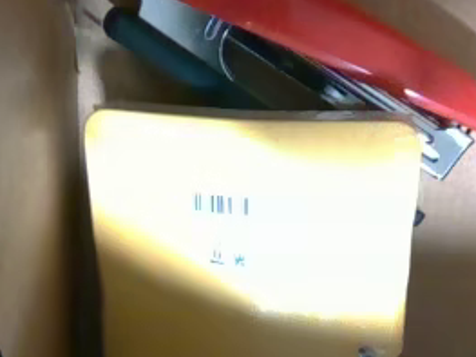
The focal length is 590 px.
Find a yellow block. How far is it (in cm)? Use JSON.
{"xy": [256, 209], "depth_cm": 13.8}
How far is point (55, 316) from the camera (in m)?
0.15
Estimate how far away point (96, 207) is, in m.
0.14
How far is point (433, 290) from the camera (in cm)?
17.2
